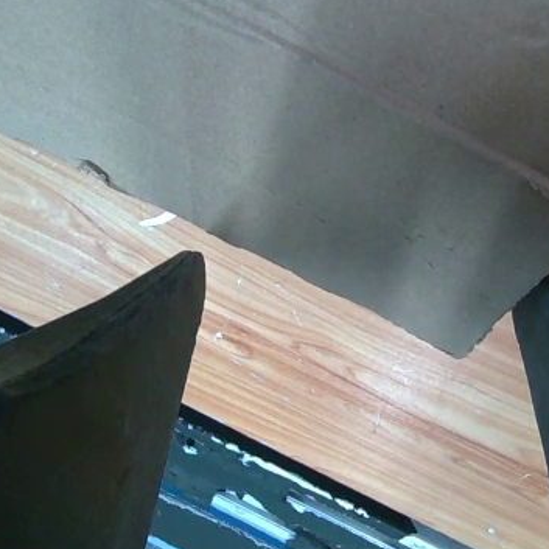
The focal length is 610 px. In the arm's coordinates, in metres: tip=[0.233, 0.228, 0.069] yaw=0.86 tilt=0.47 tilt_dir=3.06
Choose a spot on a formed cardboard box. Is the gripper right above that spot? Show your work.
Formed cardboard box: pixel (377, 48)
Going straight down, the gripper lands at: (390, 167)
Offset right in the picture ~ 0.015 m (measured parallel to the ground, though from here the point appears left of the landing spot)
Offset up in the picture ~ 0.061 m
Picture right, in the arm's axes = (cos(yaw), sin(yaw)) = (cos(0.86), sin(0.86)) = (0.652, 0.758)
Picture up, in the arm's axes = (-sin(yaw), cos(yaw)) = (-0.758, 0.652)
Move = offset right * picture right + offset up * picture up = 0.015 * (0.652, 0.758) + 0.061 * (-0.758, 0.652) = (-0.036, 0.051) m
New position = tip + move = (0.233, 0.228) + (-0.036, 0.051) = (0.197, 0.279) m
Length of the move = sqrt((-0.036)**2 + 0.051**2) = 0.062 m
Lined up (within 0.02 m)? 0.062 >= 0.02, so no
